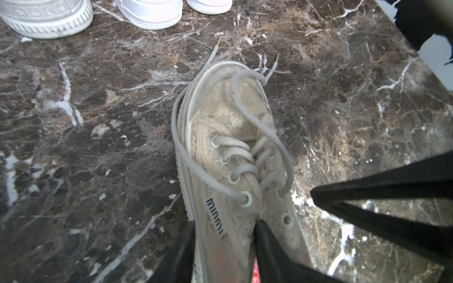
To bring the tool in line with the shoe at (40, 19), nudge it left.
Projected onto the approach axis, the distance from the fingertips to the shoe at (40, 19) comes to 12.0cm.
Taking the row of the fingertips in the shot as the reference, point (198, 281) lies below it.
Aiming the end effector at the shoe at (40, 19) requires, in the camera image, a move up.
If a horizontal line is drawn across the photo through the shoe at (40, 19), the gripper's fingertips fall below it.
